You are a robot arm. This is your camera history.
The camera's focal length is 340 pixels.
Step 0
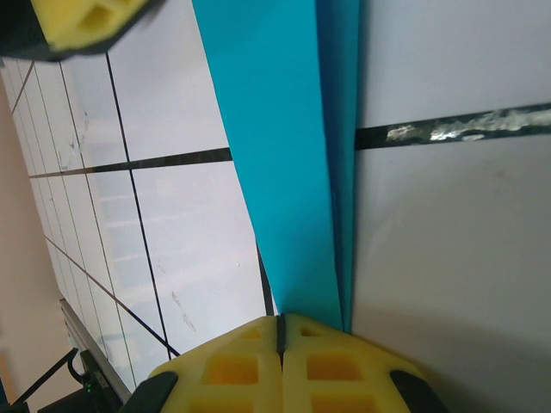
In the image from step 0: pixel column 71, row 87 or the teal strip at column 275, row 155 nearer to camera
teal strip at column 275, row 155
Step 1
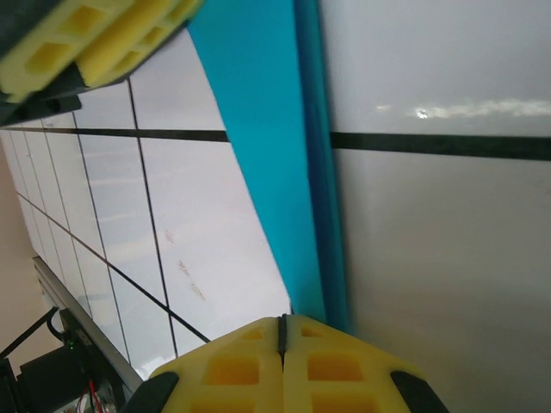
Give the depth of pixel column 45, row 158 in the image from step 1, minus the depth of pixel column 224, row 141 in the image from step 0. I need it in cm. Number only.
22.9
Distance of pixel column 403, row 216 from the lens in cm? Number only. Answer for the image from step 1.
7.7
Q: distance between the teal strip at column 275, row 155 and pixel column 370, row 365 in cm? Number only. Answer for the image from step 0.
4.7
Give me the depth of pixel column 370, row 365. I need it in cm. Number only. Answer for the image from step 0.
6.6
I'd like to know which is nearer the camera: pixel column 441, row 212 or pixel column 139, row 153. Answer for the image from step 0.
pixel column 441, row 212
